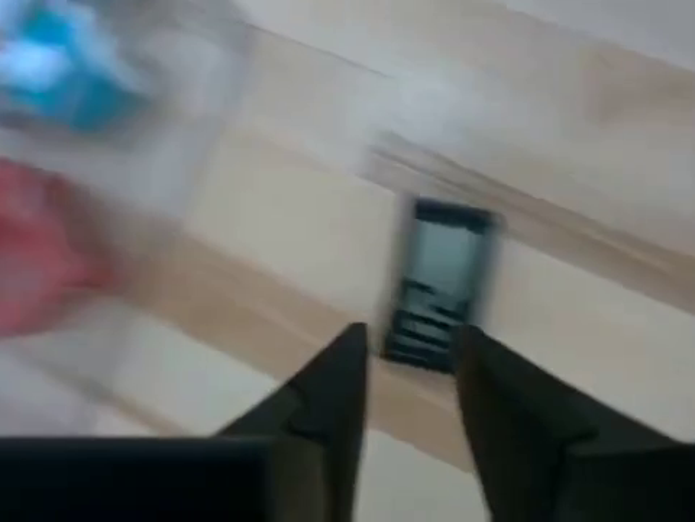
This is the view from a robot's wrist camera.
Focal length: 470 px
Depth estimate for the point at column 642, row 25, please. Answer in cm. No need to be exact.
About 18 cm from the camera.
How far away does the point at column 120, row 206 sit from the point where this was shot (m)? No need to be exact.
The point at column 120, row 206 sits about 0.21 m away.
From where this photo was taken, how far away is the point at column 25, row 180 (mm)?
I'd estimate 193 mm.
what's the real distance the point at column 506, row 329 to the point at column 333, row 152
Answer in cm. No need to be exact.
About 10 cm apart.
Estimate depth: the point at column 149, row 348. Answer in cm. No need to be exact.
Approximately 21 cm.
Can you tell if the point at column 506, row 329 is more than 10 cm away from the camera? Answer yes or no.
Yes.
